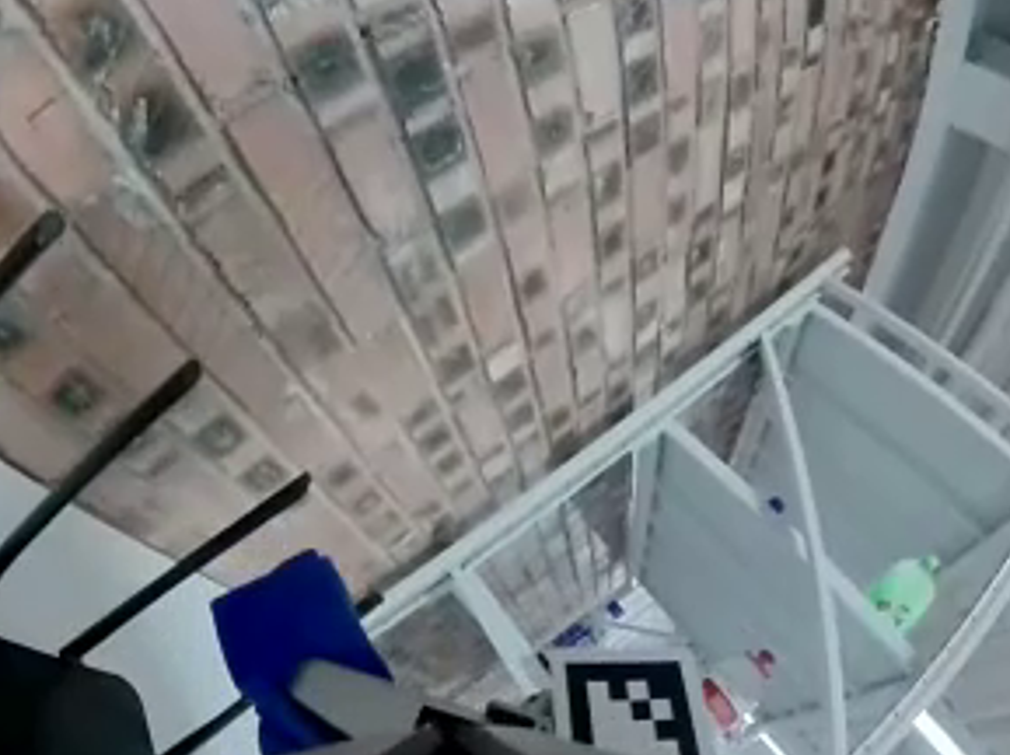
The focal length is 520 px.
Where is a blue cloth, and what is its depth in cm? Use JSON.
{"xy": [284, 623], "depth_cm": 25.8}
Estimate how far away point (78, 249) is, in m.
0.323
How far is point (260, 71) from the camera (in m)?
0.314
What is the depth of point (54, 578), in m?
0.369
